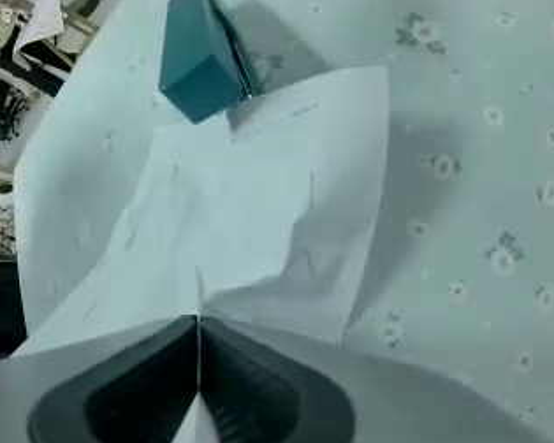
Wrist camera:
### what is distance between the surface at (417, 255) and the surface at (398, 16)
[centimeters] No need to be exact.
~13 cm

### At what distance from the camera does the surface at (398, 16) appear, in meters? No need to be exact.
Roughly 0.12 m from the viewpoint.

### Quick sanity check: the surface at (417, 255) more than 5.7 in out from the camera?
no

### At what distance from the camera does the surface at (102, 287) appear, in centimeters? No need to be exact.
The camera is 18 cm from the surface at (102, 287).

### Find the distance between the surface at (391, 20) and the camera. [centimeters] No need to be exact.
Maybe 13 cm.

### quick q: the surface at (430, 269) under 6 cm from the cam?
no

